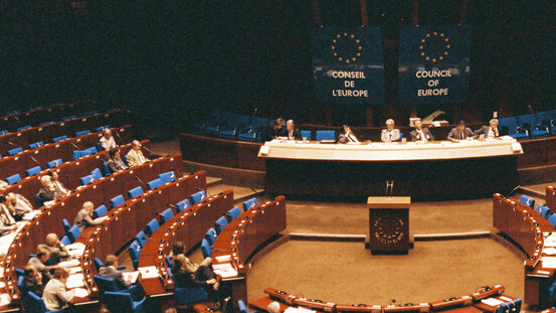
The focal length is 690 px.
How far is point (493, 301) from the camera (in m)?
9.902
